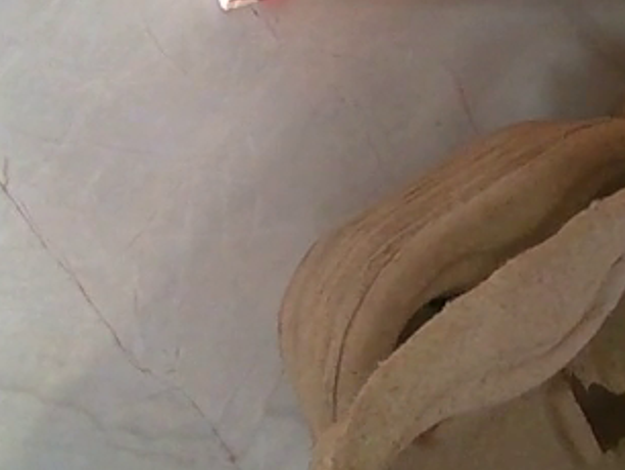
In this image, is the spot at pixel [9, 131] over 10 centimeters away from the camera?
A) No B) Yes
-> B
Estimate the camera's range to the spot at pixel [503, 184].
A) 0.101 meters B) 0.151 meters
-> B
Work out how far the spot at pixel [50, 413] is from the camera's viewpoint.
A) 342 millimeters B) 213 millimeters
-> B
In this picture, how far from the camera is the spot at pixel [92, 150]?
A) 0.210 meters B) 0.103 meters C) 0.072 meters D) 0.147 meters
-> A
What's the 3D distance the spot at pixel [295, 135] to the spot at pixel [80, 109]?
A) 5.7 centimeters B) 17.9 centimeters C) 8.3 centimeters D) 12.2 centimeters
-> A
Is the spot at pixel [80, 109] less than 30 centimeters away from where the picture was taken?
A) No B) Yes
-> B
